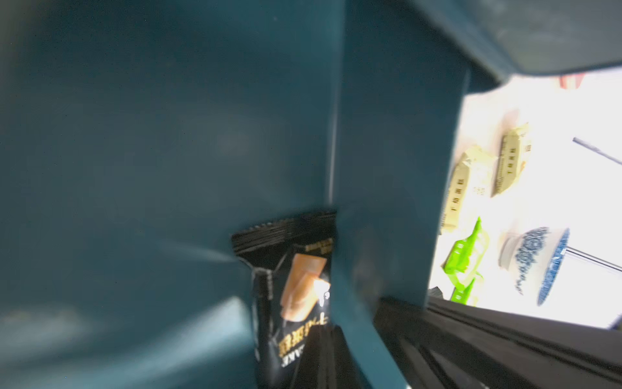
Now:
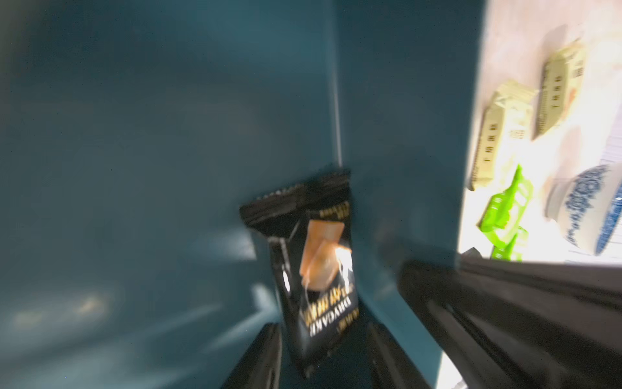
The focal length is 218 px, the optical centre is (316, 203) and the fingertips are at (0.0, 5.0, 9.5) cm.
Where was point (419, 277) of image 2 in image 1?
[392, 313]
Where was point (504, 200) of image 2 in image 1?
[465, 246]
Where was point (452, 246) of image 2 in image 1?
[423, 287]
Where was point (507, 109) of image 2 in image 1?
[472, 169]
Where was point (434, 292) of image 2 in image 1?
[405, 328]
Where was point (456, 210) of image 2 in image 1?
[429, 254]
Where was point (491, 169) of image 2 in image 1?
[456, 217]
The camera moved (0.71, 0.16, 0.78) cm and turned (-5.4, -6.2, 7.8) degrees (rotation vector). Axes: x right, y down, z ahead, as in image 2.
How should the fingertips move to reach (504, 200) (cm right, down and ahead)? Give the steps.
Same point in image 1: (465, 246)
Lens distortion: small
With the camera's turn undone = (465, 246) rotated by (5.4, 6.2, -7.8) degrees = (504, 204)
Disparity in y = 204 - 200 = 4 px, too small to triangulate
Depth ≈ 21.0 cm
Right of the camera = (x - centre x) * depth / focal length = (504 - 316) * 21.0 / 218 = 18.1 cm
Down from the camera = (y - centre y) * depth / focal length = (200 - 203) * 21.0 / 218 = -0.3 cm
Offset = (right, down, depth) - fingertips = (18.1, -0.3, 21.0) - (0.0, 5.0, 9.5) = (18.1, -5.3, 11.5) cm
Between the fingers? no
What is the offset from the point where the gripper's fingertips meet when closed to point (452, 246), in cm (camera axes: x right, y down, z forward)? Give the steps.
Same point in image 1: (423, 287)
Lens distortion: small
With the camera's turn undone = (423, 287) rotated by (5.4, 6.2, -7.8) degrees = (460, 252)
Disparity in x = 460 - 452 = 8 px, too small to triangulate
Depth ≈ 8.0 cm
Right of the camera = (x - centre x) * depth / focal length = (452 - 316) * 8.0 / 218 = 5.0 cm
Down from the camera = (y - centre y) * depth / focal length = (246 - 203) * 8.0 / 218 = 1.6 cm
Offset = (right, down, depth) - fingertips = (5.0, 1.6, 8.0) - (0.0, 5.0, 9.5) = (5.0, -3.4, -1.5) cm
Between the fingers? no
